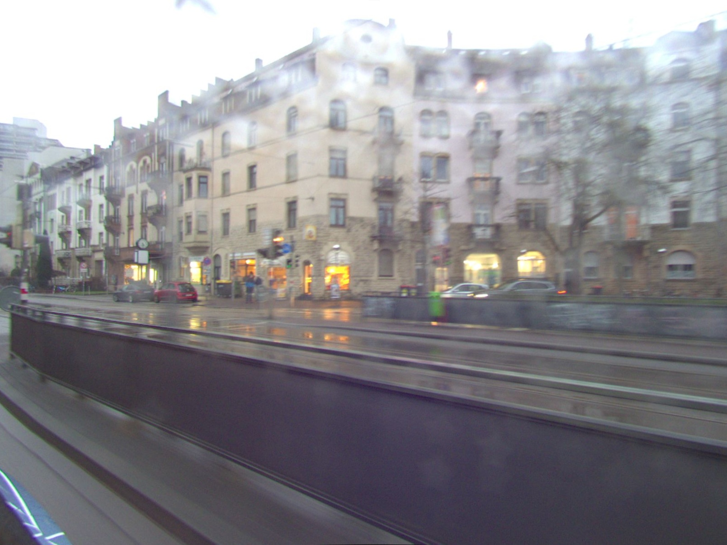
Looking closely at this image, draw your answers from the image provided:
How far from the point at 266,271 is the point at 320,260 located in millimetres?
5930

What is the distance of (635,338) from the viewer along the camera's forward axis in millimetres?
9911

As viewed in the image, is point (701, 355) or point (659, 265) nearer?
point (701, 355)

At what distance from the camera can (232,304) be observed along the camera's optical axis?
2979 centimetres

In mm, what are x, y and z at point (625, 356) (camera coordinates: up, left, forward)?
(-1529, -4916, 8353)

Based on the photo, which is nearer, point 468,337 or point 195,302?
point 468,337

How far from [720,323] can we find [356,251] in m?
25.1

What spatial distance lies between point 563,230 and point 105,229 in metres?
50.6

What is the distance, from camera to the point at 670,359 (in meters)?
7.85

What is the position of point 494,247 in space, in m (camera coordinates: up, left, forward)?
(1.84, -9.92, 33.92)

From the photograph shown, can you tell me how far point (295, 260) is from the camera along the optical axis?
2697cm

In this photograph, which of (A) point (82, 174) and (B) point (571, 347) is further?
(A) point (82, 174)

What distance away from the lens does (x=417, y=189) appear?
1332 inches

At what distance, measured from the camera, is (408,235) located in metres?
33.6

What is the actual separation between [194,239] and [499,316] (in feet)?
113

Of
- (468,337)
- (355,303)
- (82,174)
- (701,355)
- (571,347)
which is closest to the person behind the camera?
(701,355)

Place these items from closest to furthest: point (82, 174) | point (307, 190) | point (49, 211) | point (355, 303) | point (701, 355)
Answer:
point (701, 355) → point (355, 303) → point (307, 190) → point (82, 174) → point (49, 211)

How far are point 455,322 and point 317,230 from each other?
20220 mm

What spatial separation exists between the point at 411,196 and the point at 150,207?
100 feet

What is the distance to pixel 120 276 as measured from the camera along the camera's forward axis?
54.1m

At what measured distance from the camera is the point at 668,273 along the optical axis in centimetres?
3214

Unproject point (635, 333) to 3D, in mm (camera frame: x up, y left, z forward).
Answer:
(-1327, -6076, 9925)

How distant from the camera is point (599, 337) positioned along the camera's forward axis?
10210 mm
